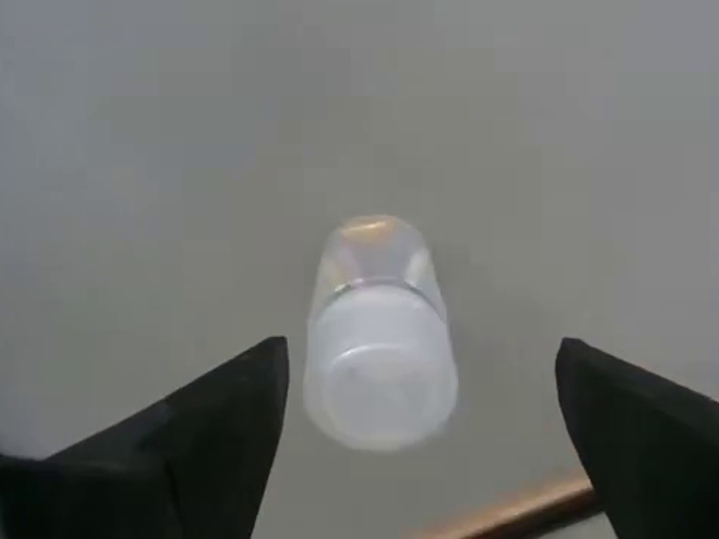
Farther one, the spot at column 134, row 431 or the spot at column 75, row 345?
The spot at column 75, row 345 lies farther out.
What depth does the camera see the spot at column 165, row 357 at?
I'd estimate 0.180 m.
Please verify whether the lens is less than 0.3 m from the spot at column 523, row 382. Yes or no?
yes
